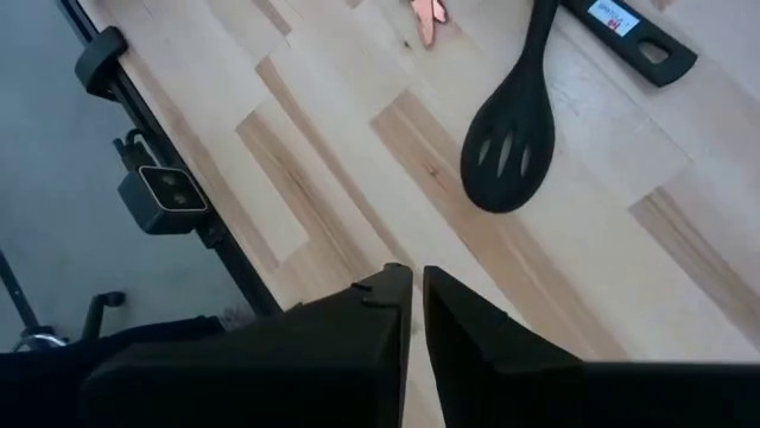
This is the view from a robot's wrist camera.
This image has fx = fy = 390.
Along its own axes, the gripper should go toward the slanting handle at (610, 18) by 12.5 centimetres right and 8.6 centimetres up.
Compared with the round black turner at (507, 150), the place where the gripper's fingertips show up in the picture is lower.
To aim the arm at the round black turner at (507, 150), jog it 6.8 centimetres right and 0.9 centimetres up.
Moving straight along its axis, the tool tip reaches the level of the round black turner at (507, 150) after 14.7 centimetres.
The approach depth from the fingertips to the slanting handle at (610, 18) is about 15.8 centimetres.
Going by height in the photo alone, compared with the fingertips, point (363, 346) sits lower.
